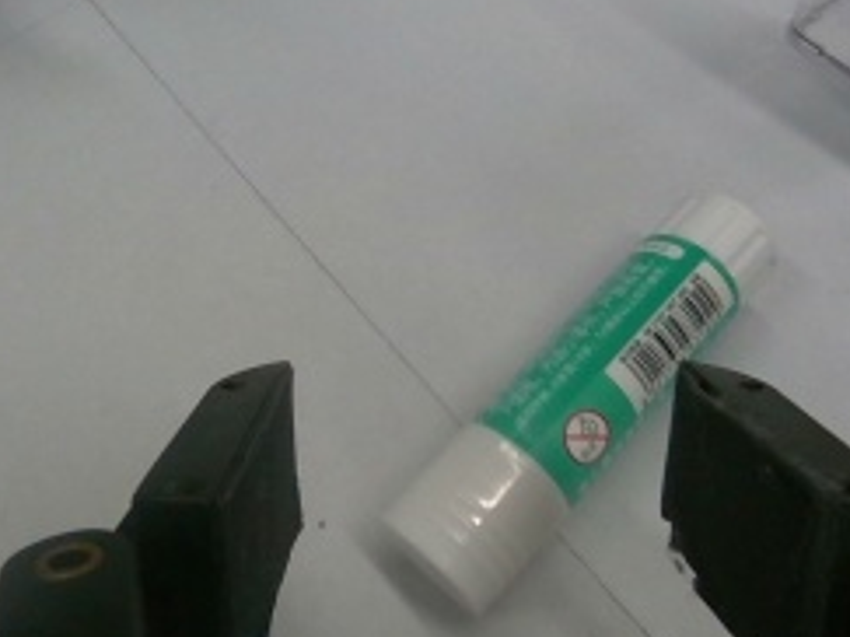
Prompt: Give me the depth of the white round cap at <480, 509>.
A) 43.2cm
B) 23.9cm
C) 7.3cm
D) 13.3cm
Response: D)

Prompt: The white round cap at <480, 509> width?
A) 4.2cm
B) 2.4cm
Response: B)

